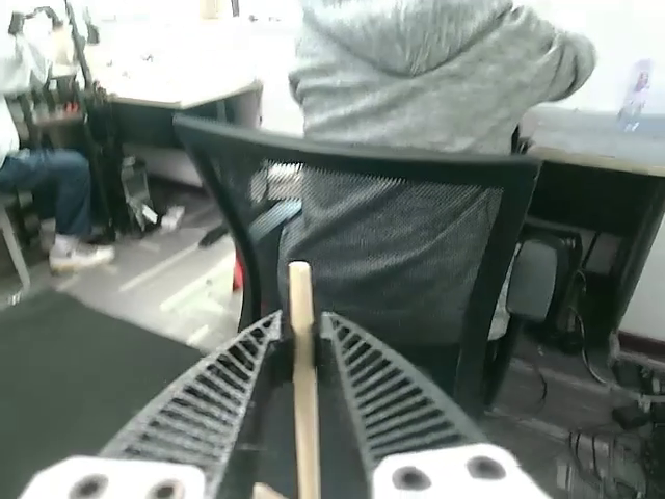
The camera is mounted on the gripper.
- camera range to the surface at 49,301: 59 cm
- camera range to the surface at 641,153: 106 cm
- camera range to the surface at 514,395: 131 cm
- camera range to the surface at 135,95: 166 cm
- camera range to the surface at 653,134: 117 cm
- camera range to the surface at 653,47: 126 cm
